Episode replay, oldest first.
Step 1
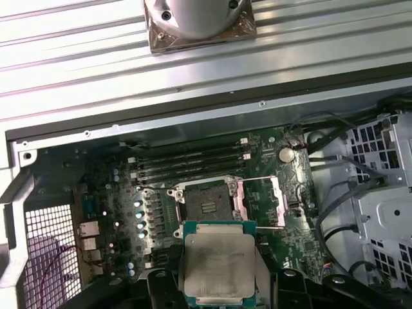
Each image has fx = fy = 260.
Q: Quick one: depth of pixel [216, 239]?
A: 6.2 inches.
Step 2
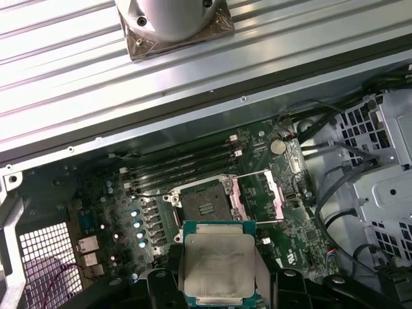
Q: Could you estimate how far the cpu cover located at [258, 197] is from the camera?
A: 13.2 inches.
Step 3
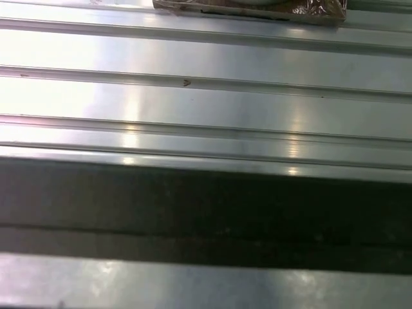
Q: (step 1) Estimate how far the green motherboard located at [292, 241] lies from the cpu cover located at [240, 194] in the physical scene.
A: 3.6 inches.
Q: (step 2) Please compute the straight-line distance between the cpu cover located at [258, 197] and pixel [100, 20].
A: 13.7 inches.
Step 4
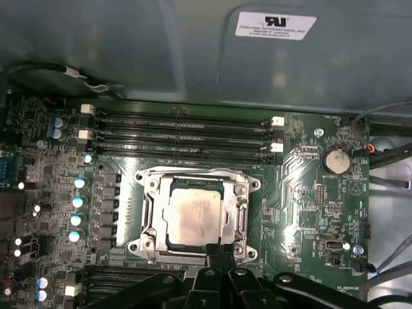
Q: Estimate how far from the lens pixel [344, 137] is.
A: 8.4 inches.
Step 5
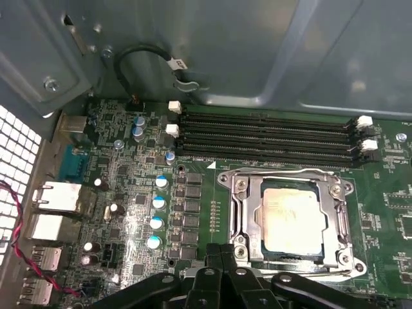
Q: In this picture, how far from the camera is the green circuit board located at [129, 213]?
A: 7.0 inches.
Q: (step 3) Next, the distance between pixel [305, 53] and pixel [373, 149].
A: 3.9 inches.
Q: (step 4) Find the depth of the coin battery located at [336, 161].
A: 8.1 inches.
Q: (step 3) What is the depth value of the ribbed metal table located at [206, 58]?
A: 8.4 inches.
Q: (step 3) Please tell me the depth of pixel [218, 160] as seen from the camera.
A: 8.3 inches.
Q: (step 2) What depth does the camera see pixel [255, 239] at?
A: 6.5 inches.
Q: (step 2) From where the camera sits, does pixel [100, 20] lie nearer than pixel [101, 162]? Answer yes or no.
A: No.
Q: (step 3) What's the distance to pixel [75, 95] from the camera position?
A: 8.2 inches.
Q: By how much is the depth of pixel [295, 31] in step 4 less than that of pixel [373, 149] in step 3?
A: 4.2 inches.
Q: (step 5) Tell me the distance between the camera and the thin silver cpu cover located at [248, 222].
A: 6.8 inches.
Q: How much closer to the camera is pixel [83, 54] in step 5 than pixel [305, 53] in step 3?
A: 2.8 inches.
